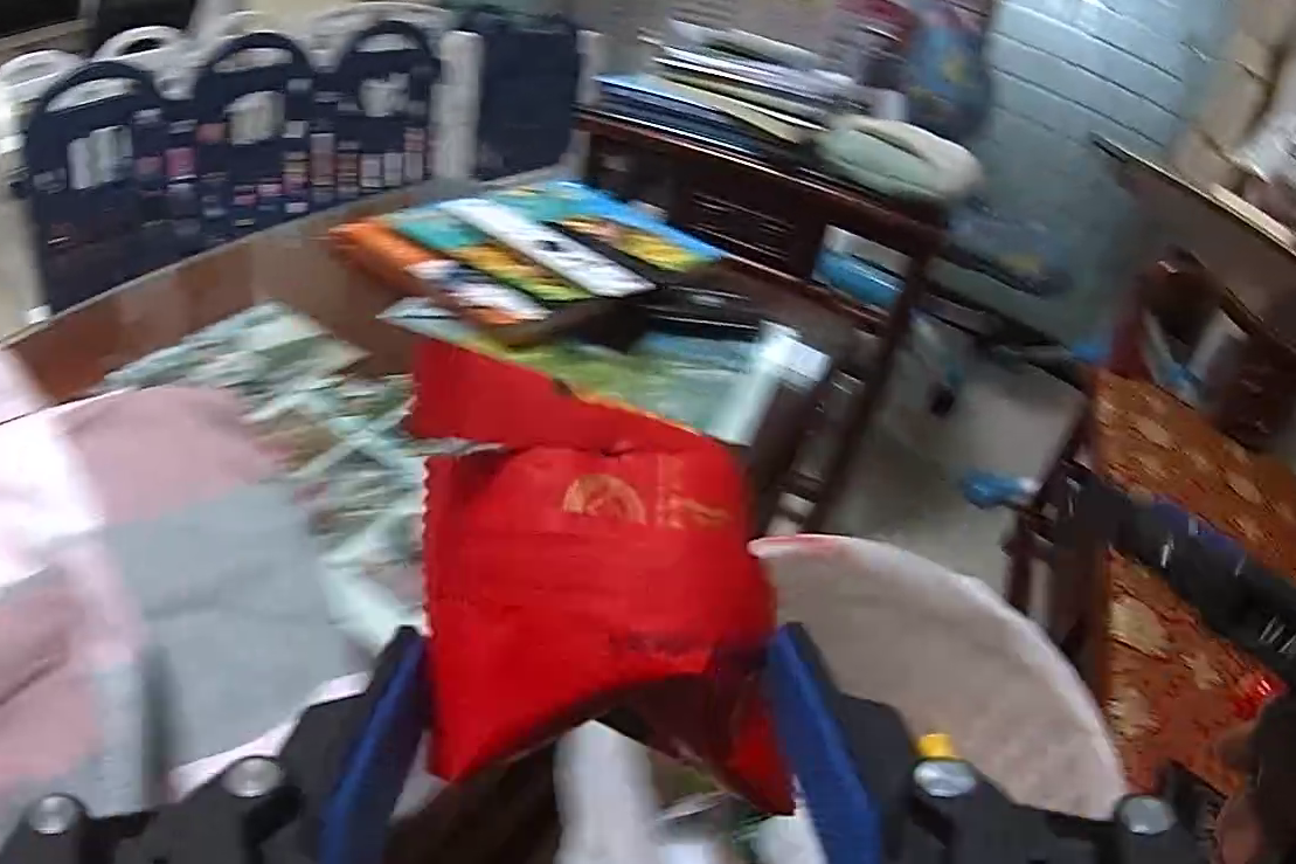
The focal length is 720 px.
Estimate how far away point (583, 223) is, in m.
0.69
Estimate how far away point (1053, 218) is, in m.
1.72
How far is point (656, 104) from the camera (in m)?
0.88
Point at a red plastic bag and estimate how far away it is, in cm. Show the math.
Position in the image: (591, 571)
Endpoints: (427, 589), (760, 567)
Span in pixels = sqrt((760 - 427)**2 + (589 - 567)**2) = 334 px
True span ~ 5.9 cm
Distance from the camera = focal length * true span / span in pixels = 720 * 5.9 / 334 = 12.7 cm
